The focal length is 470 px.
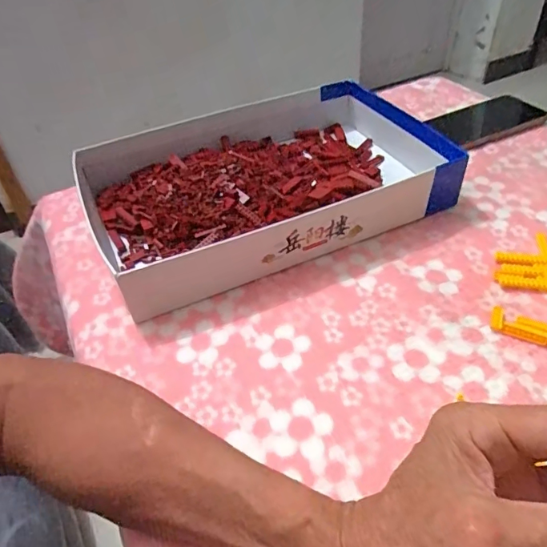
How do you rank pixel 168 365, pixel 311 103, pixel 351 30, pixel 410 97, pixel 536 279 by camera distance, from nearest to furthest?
pixel 168 365, pixel 536 279, pixel 351 30, pixel 311 103, pixel 410 97

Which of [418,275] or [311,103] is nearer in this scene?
[418,275]

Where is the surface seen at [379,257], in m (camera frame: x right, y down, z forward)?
(0.102, -0.015, 0.451)

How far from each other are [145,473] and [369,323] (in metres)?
0.215

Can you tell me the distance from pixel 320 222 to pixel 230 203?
108mm

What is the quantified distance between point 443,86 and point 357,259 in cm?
42.0

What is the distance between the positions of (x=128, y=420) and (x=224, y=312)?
0.154 meters

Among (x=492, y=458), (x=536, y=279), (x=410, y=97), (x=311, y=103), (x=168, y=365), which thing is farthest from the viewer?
(x=410, y=97)

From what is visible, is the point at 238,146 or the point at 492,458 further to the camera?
the point at 238,146

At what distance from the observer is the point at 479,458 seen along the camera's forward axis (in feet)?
0.648

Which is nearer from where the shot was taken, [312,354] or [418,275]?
[312,354]

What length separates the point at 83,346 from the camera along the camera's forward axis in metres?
0.385

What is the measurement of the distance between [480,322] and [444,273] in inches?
2.43

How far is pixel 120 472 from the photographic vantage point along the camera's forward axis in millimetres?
254

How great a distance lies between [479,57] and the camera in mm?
2416

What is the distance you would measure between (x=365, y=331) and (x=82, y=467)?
229 mm

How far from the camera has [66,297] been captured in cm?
43.2

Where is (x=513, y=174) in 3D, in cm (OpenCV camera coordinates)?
(27.7, -11.3, 54.2)

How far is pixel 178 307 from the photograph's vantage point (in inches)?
16.11

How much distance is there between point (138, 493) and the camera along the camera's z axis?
25.0cm

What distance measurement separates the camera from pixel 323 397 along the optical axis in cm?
34.1

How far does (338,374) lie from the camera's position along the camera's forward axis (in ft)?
1.163

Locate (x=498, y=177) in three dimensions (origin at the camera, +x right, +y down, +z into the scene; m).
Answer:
(0.258, -0.110, 0.539)
